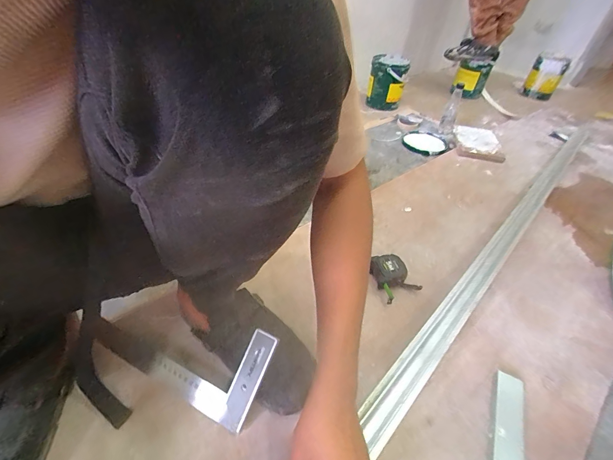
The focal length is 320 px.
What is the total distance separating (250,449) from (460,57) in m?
1.810

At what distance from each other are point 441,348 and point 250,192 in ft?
1.441

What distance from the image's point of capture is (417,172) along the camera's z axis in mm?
1019

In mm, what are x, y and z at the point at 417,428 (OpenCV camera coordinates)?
(158, 283, 450)

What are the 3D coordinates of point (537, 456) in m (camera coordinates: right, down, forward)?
(0.325, 0.320, 0.444)

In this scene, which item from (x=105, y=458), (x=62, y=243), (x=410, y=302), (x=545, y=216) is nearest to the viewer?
(x=62, y=243)

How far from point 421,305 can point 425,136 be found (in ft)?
2.947

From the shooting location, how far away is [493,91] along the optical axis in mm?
2101

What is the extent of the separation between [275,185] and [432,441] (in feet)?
1.527

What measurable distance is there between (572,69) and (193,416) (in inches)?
109.17

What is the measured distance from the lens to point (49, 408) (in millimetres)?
412

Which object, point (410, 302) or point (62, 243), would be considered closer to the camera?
point (62, 243)

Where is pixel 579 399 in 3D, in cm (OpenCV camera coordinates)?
(43.0, 26.7, 49.6)

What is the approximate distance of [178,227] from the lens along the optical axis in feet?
0.645

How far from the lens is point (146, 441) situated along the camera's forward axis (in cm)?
41.6

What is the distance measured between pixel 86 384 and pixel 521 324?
0.734m

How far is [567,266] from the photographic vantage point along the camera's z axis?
736 millimetres

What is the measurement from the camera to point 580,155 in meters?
1.242

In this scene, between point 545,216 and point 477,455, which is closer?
point 477,455

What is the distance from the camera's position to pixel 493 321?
59.8 cm

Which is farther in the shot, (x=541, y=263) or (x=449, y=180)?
(x=449, y=180)

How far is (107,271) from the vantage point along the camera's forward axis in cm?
38.6

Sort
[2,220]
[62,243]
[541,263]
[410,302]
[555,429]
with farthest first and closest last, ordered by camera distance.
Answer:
[541,263] > [410,302] > [555,429] > [62,243] > [2,220]
